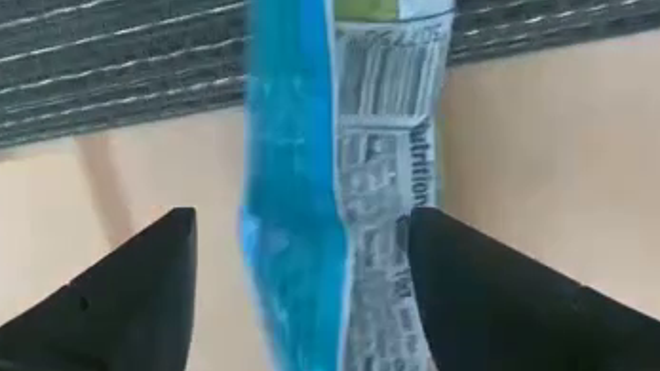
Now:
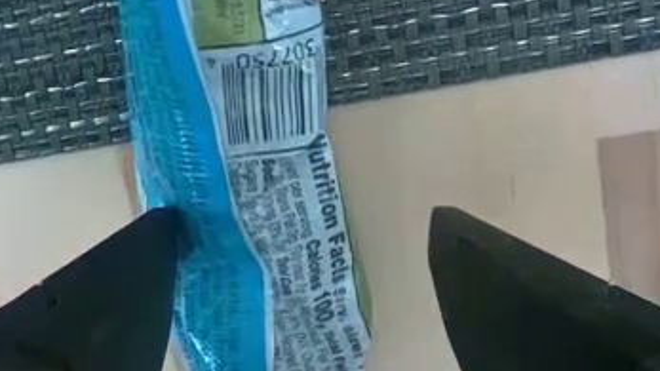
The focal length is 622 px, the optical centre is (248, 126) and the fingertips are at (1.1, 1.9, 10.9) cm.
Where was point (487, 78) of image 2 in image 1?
out of view
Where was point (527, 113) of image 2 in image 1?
out of view
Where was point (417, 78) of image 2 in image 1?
[581, 29]
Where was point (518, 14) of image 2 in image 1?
out of view
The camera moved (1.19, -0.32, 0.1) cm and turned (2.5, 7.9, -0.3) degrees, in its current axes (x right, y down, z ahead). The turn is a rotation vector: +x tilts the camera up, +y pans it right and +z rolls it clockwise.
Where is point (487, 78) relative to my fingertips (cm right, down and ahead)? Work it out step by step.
Same point in image 1: out of view, so can't triangulate
Depth ≈ 11.4 cm
Right of the camera = (x - centre x) · depth / focal length = (487 - 248) · 11.4 / 622 = 4.4 cm
Down from the camera = (y - centre y) · depth / focal length = (78 - 126) · 11.4 / 622 = -0.9 cm
From the fingertips = (right, down, depth) - fingertips = (4.4, -0.9, 11.4) - (1.1, 1.9, 10.9) = (3.3, -2.8, 0.5) cm
Would closing now pinch that exact spot? no
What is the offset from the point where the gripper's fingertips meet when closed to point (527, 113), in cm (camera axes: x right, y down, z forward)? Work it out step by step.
Same point in image 1: out of view, so can't triangulate
Depth ≈ 11.5 cm
Right of the camera = (x - centre x) · depth / focal length = (527 - 248) · 11.5 / 622 = 5.2 cm
Down from the camera = (y - centre y) · depth / focal length = (113 - 126) · 11.5 / 622 = -0.2 cm
From the fingertips = (right, down, depth) - fingertips = (5.2, -0.2, 11.5) - (1.1, 1.9, 10.9) = (4.1, -2.1, 0.6) cm
Would closing now pinch that exact spot? maybe
